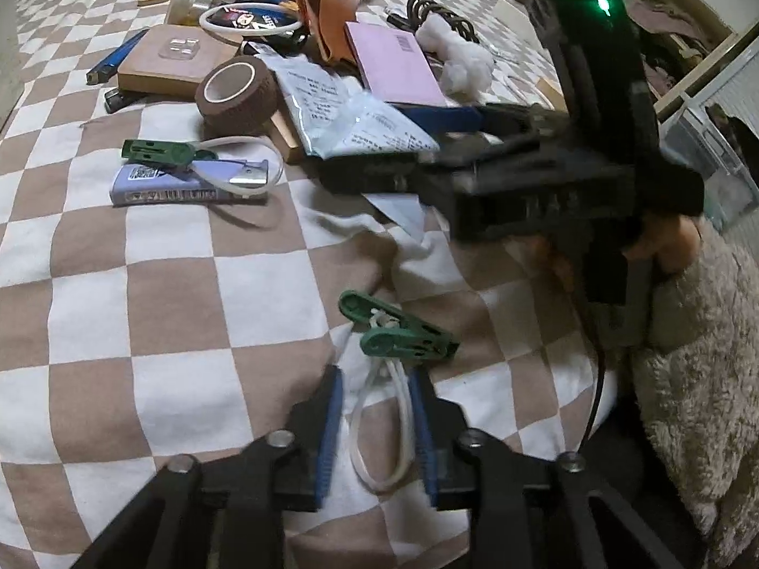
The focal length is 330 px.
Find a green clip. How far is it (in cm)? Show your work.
Pixel: (413, 339)
Endpoints: (343, 314), (444, 359)
Size in the image = √((444 - 343)² + (359 - 314)²) = 111 px
Real size ≈ 4.5 cm
Depth = focal length · real size / size in the image = 330 · 4.5 / 111 = 13.4 cm
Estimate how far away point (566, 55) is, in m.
0.080
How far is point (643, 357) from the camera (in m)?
0.158
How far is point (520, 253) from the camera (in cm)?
18.1
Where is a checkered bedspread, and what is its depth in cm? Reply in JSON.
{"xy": [115, 341], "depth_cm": 9.4}
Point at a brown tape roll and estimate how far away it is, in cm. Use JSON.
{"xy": [237, 96], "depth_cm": 13.0}
